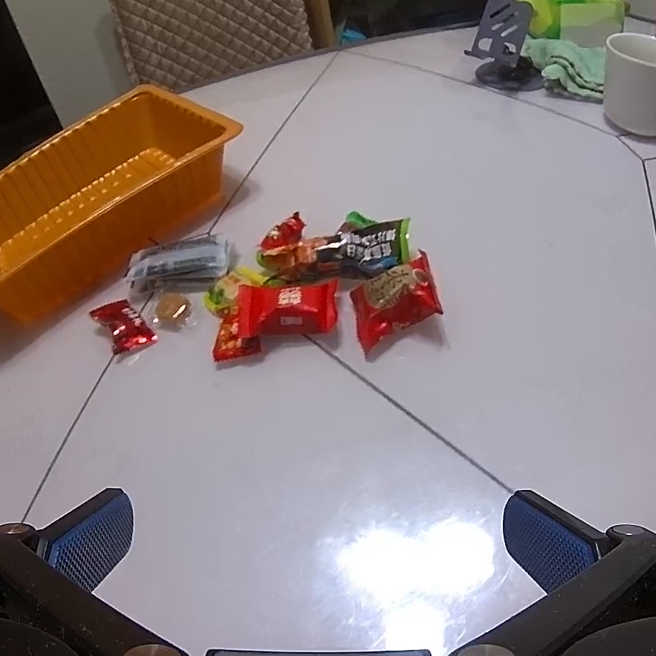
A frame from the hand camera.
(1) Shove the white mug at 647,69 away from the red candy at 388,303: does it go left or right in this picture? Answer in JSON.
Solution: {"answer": "right"}
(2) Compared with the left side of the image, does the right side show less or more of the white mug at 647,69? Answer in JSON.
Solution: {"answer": "more"}
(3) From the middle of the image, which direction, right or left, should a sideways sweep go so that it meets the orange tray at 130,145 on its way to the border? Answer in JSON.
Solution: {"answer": "left"}
